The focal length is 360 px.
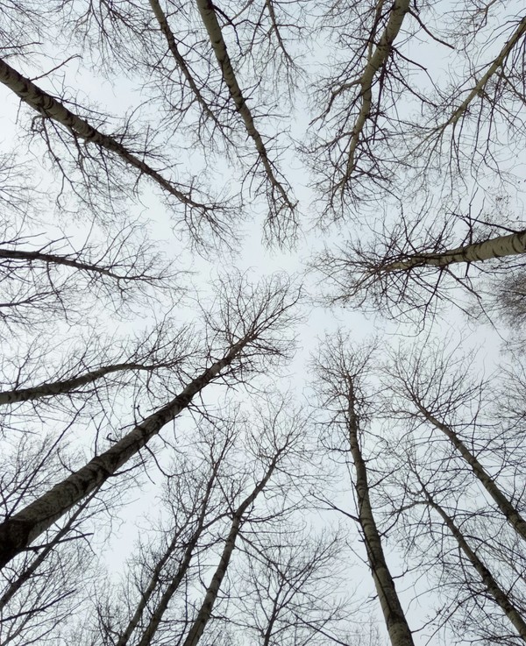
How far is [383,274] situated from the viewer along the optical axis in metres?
3.48

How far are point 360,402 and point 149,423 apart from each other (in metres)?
4.26

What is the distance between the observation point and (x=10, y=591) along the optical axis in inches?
141

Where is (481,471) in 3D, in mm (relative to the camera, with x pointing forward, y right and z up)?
(5156, 3164, -2143)

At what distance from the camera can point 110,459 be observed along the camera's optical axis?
9.27 feet

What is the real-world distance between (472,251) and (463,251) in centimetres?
8

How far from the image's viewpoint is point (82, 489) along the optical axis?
2502 mm

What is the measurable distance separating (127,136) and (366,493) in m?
5.32

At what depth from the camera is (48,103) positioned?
3.71 meters

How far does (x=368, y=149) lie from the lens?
470cm

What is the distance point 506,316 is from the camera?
1038 centimetres

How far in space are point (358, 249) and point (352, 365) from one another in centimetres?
339

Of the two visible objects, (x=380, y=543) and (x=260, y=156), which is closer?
(x=380, y=543)

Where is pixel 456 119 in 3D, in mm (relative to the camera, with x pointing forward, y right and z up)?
(5090, 2761, 2905)

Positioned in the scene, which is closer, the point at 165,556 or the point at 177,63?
the point at 177,63

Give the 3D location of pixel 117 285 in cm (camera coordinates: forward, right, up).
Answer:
(560, -228, 59)

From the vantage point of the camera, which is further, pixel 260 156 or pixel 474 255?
pixel 260 156

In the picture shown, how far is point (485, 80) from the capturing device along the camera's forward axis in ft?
14.5

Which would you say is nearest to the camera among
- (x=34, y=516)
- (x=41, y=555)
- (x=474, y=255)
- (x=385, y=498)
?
(x=34, y=516)

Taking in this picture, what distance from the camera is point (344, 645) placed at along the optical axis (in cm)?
215

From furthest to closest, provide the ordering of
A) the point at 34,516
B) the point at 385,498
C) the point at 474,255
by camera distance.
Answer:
the point at 385,498 → the point at 474,255 → the point at 34,516

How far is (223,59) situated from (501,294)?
369 inches

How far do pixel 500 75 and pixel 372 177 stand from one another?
181 cm
